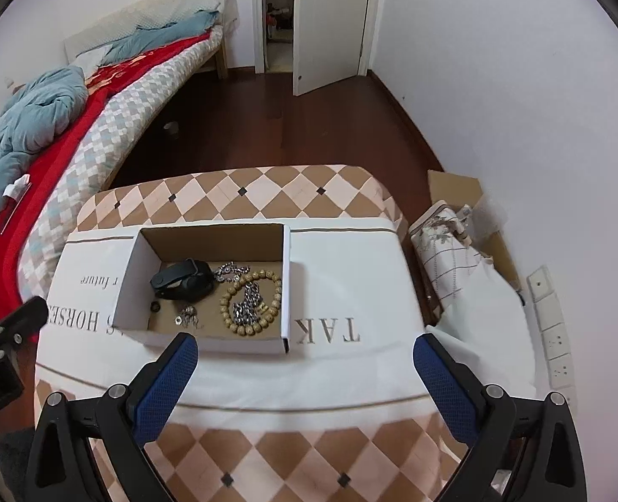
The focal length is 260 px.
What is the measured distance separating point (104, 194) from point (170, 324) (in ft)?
1.093

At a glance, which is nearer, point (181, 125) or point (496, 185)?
point (496, 185)

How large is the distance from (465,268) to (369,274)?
1.548ft

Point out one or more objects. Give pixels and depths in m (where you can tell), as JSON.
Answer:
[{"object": "wooden bead bracelet", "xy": [251, 303]}, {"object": "dark ring", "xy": [156, 307]}, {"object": "cloth", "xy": [349, 269], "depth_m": 0.329}, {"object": "black wristband", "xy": [182, 280], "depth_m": 0.273}, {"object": "open white cardboard box", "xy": [127, 282], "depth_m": 0.234}, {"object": "open door", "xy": [328, 29]}]

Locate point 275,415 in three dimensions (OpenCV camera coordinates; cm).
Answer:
(-3.5, 17.0, 23.0)

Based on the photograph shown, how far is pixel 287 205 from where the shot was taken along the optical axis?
1.254 ft

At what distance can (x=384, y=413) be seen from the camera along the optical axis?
0.233 metres

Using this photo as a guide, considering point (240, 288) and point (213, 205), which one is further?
point (213, 205)

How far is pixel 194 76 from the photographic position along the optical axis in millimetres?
1733

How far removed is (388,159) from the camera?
121.1 cm

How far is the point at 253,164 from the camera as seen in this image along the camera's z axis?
1.117 m

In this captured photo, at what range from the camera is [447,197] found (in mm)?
753

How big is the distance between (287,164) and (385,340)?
100.1 centimetres

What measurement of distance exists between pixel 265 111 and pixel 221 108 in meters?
0.304

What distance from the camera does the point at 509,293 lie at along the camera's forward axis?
586 mm

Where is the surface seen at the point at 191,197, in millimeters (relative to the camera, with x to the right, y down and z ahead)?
(-188, -87, 385)

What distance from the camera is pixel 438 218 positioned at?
699 mm

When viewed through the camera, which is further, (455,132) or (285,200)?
(455,132)
